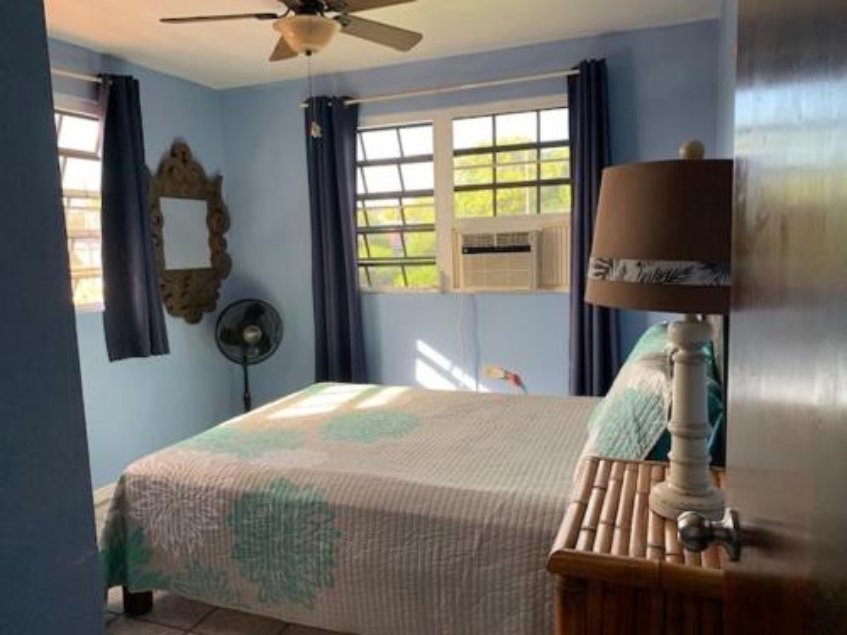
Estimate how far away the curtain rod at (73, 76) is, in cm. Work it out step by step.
Opposite edges: (51, 71), (101, 80)
True size ≈ 27.4 cm
Size in the image = √((101 - 51)² + (80 - 71)²) = 51 px
Focal length ≈ 610 px
Distance = focal length × true size / size in the image = 610 × 27.4 / 51 = 327.7 cm
